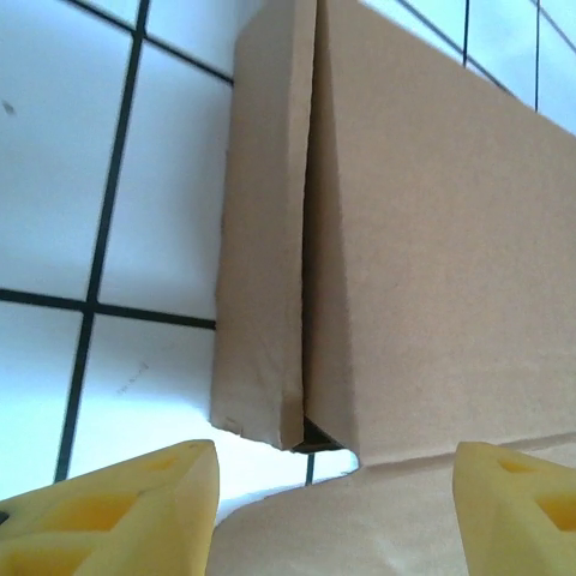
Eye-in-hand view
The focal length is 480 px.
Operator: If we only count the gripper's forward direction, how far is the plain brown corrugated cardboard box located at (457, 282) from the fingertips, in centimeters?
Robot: 8.6 cm.
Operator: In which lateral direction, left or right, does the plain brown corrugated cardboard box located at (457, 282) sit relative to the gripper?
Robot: Right.
